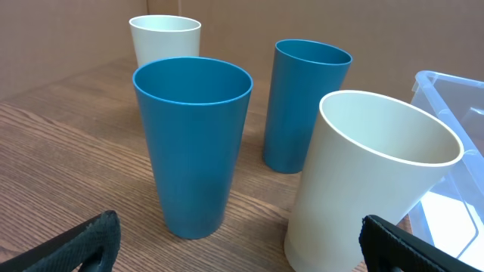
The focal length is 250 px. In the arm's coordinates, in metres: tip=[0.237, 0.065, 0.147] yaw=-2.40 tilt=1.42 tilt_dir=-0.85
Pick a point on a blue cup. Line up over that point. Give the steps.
Blue cup: pixel (193, 89)
Spot straight below the gripper: below the picture
Offset right in the picture ≈ -0.044 m
Offset up in the picture ≈ 0.161 m
Picture right, in the arm's axes = (cos(yaw), sin(yaw)) = (cos(-2.40), sin(-2.40)) = (-0.737, -0.675)
Picture up, in the arm's axes = (-sin(yaw), cos(yaw)) = (0.675, -0.737)
Move = offset right × picture right + offset up × picture up = -0.044 × (-0.737, -0.675) + 0.161 × (0.675, -0.737) = (0.141, -0.089) m
New position = tip + move = (0.237, 0.065) + (0.141, -0.089) = (0.378, -0.024) m
Length of the move = √(0.141² + (-0.089)²) = 0.167 m
Lined up before the move (within 0.02 m)? 0.167 ≥ 0.02, so no
